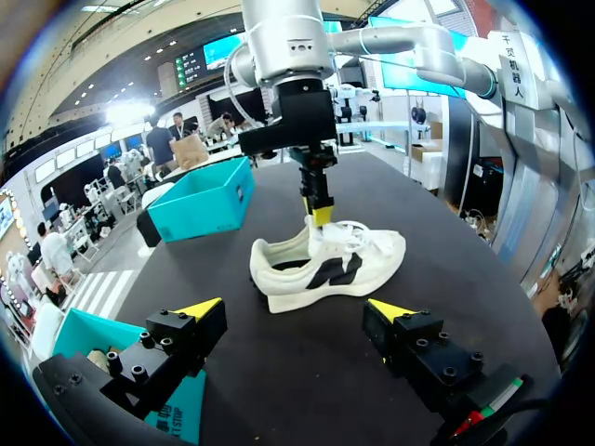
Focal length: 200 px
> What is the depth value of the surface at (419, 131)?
2.405 m
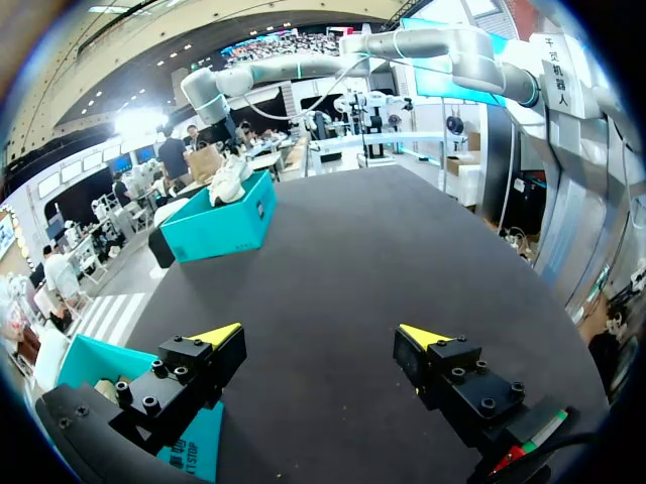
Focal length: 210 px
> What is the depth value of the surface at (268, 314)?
0.371 m
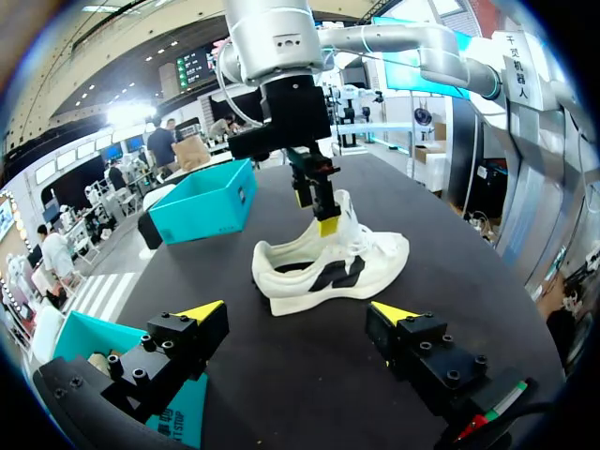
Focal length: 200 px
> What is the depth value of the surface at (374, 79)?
3.837 m
